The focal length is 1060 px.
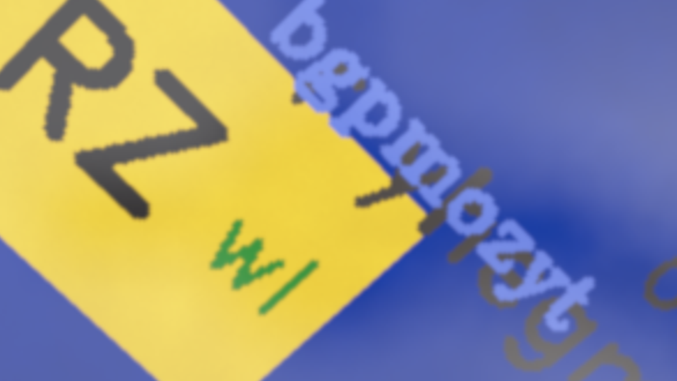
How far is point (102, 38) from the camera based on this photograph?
19.2 cm

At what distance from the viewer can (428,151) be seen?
198mm

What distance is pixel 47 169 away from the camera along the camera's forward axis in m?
0.198

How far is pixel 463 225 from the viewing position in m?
0.202

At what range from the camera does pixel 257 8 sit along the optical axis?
19.0 cm
